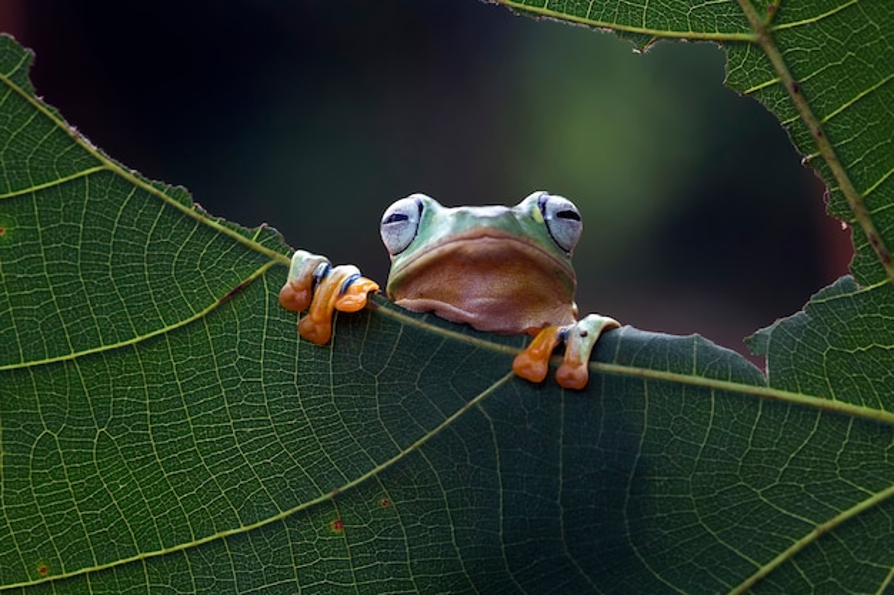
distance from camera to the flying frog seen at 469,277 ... 0.19 m
